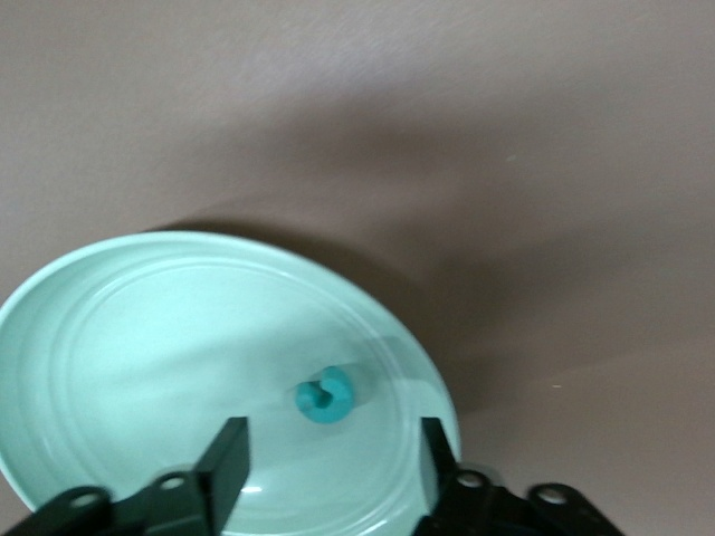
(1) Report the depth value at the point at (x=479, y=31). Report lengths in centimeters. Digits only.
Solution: 13.8
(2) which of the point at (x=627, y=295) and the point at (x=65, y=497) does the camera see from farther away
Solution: point at (x=627, y=295)
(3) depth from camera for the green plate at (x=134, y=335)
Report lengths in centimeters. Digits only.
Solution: 17.7
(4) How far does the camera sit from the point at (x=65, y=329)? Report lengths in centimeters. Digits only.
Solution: 17.1
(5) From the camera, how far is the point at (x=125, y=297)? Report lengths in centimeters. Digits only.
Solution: 17.0
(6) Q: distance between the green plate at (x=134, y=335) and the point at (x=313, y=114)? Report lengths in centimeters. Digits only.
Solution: 11.5
